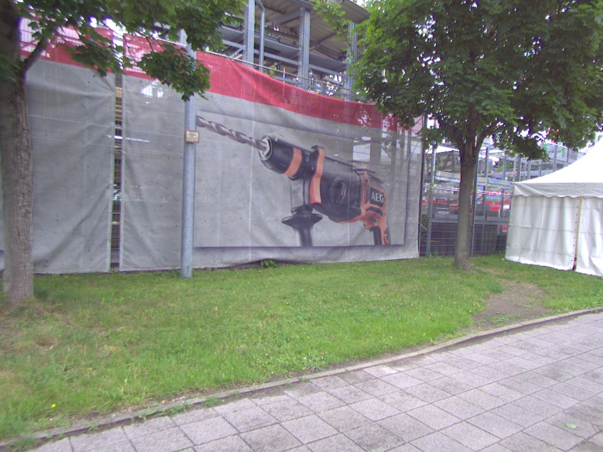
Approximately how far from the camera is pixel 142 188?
7936mm

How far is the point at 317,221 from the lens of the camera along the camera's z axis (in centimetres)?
1019

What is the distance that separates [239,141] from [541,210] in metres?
8.78

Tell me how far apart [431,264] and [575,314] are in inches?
165

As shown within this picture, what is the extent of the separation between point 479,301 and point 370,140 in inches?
211

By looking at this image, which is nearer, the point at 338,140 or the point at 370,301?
the point at 370,301

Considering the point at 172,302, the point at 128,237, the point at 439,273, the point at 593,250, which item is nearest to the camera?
the point at 172,302

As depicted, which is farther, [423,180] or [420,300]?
[423,180]

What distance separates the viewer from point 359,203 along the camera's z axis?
1094 cm

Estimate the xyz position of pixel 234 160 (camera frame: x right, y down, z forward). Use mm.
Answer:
(-1358, -1283, 8990)

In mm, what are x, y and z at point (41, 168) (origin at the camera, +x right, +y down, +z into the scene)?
(-4108, -874, 7067)

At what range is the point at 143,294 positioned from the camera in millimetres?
6119

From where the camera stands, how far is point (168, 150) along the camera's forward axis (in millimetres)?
8211

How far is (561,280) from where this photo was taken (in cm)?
934

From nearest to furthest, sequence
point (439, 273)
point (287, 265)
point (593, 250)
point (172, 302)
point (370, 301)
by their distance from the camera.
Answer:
point (172, 302), point (370, 301), point (439, 273), point (287, 265), point (593, 250)

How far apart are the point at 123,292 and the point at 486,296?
569 cm

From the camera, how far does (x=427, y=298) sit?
6743 millimetres

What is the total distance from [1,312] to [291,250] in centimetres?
580

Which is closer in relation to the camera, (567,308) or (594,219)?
(567,308)

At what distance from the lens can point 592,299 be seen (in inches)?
280

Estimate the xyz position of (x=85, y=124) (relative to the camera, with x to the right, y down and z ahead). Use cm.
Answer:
(-358, -161, 740)

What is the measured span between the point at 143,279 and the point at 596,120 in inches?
365

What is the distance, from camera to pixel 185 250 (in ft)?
25.6
